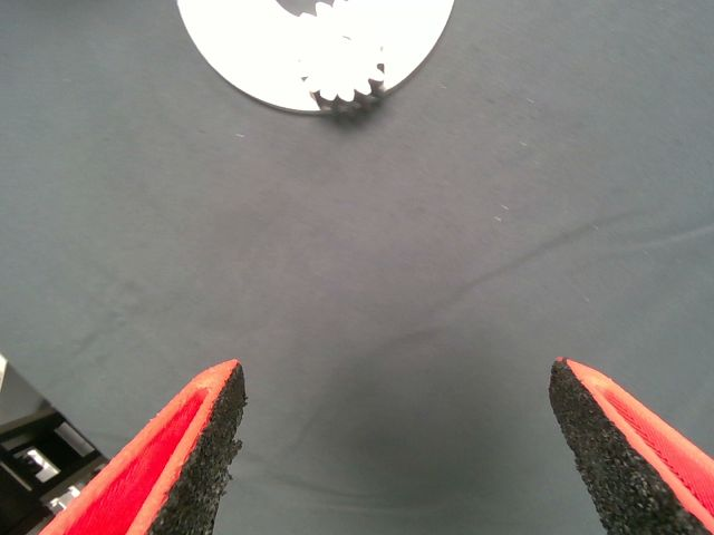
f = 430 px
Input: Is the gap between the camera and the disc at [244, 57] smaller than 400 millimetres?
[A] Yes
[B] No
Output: A
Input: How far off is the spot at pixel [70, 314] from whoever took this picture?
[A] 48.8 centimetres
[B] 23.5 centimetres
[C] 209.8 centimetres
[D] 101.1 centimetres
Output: B
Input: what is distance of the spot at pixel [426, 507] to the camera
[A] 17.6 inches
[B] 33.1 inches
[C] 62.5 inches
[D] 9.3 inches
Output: D
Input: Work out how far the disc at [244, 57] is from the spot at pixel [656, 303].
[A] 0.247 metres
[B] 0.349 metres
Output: A
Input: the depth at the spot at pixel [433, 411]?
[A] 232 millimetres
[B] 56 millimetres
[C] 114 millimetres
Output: A
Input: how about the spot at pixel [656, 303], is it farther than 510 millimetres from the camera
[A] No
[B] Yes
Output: A
